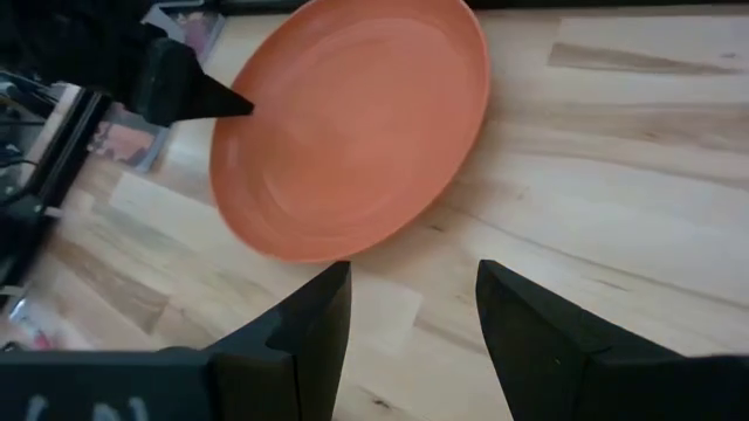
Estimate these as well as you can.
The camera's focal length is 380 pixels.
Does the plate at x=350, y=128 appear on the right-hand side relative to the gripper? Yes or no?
no
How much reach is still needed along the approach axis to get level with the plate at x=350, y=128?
23.0 centimetres
